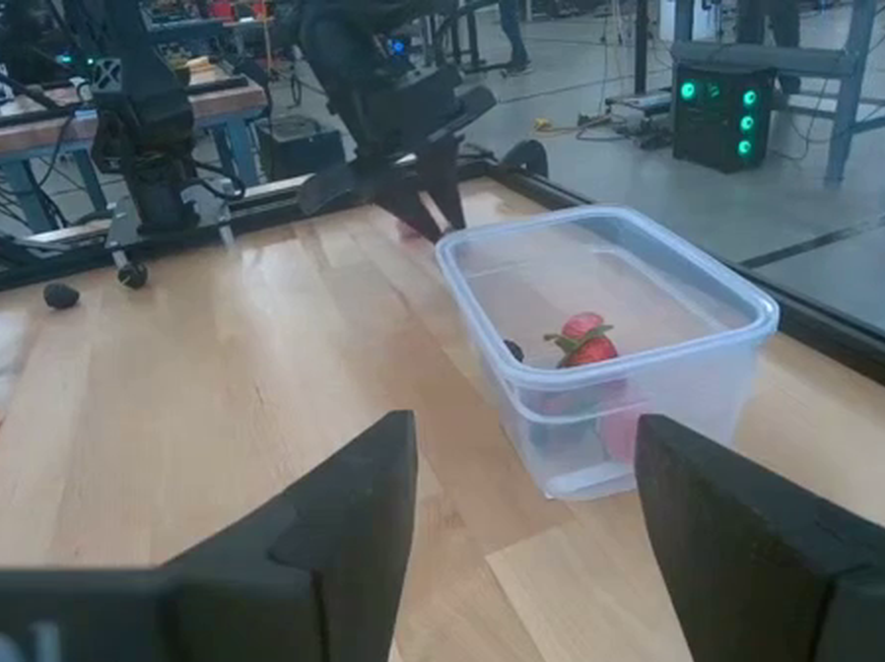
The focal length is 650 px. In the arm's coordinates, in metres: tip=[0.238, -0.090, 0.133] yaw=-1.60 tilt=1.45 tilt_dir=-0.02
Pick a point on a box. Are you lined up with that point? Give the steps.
Box: at (588, 259)
Where the gripper would land if lowered vertically: below the image
Error right in the image ~ 0.058 m
Error up in the image ~ 0.300 m
Image right, in the arm's axes = (cos(yaw), sin(yaw)) = (cos(-1.60), sin(-1.60)) = (-0.029, -1.000)
Image up, in the arm's axes = (-sin(yaw), cos(yaw)) = (1.000, -0.029)
Move = error right * image right + error up * image up = 0.058 * (-0.029, -1.000) + 0.300 * (1.000, -0.029) = (0.298, -0.067) m
New position = tip + move = (0.238, -0.090) + (0.298, -0.067) = (0.536, -0.157) m
Length of the move = sqrt(0.298**2 + (-0.067)**2) = 0.305 m
Lined up (within 0.02 m)? 0.305 >= 0.02, so no
